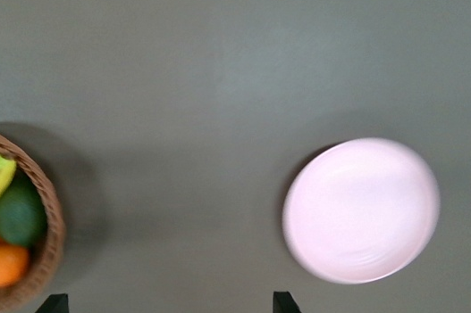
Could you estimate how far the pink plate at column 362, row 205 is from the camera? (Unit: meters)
0.471 meters
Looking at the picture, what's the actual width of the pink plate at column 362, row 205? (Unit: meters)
0.210 meters
